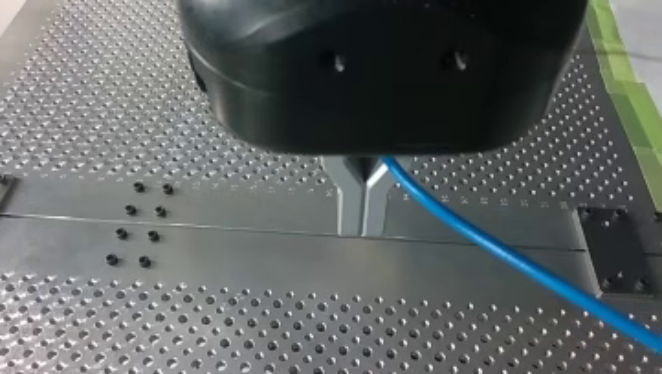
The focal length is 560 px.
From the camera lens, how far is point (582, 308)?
497mm

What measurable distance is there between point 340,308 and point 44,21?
1.948 feet

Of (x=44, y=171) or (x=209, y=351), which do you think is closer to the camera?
(x=209, y=351)

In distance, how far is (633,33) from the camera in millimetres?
788

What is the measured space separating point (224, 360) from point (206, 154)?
0.24 metres

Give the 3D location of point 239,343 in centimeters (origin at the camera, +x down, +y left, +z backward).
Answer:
(13.2, 7.7, -46.5)

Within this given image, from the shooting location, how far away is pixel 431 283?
1.674 feet

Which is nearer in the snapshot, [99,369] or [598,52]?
[99,369]

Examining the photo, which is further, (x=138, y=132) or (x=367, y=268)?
(x=138, y=132)

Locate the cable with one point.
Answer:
[510,257]

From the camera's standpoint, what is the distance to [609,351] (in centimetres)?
47.2

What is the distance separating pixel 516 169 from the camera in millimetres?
608

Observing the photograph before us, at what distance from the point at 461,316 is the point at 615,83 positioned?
405mm

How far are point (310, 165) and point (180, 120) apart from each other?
0.548 feet

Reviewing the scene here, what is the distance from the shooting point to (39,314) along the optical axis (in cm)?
47.6

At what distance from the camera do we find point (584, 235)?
1.794 ft

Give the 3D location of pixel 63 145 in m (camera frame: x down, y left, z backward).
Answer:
(-0.045, 0.296, -0.612)

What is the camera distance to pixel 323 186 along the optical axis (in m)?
0.58
